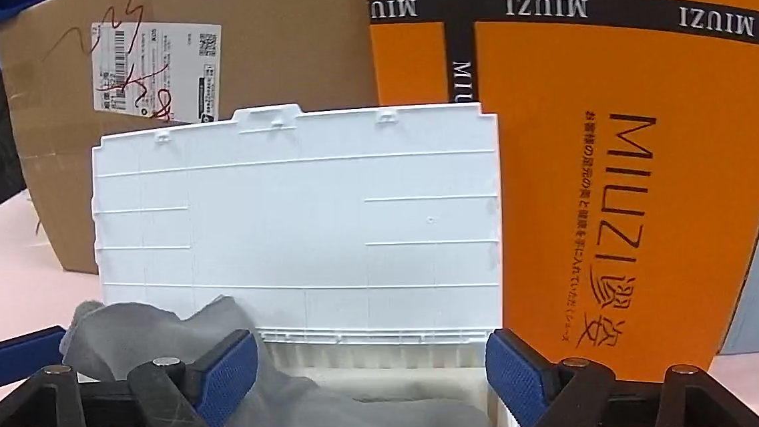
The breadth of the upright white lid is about 11 centimeters.
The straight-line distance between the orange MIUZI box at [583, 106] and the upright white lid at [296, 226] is 14 centimeters.
